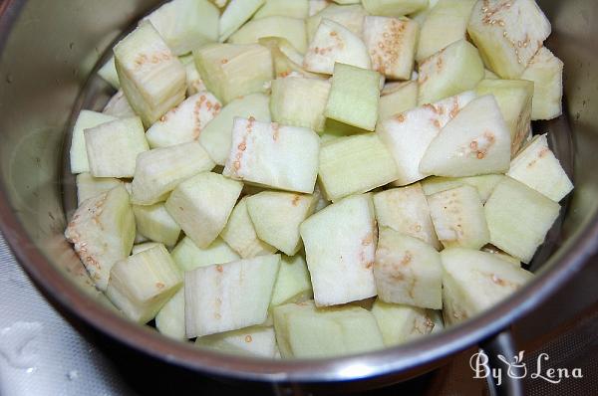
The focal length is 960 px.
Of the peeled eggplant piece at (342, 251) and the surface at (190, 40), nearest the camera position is the peeled eggplant piece at (342, 251).
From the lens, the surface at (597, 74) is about 31.1 centimeters away.
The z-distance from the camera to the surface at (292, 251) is 30.4 centimeters.
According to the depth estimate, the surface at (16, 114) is 30.7 centimeters from the camera.
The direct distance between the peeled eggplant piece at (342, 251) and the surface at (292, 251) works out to 1.9 centimeters.
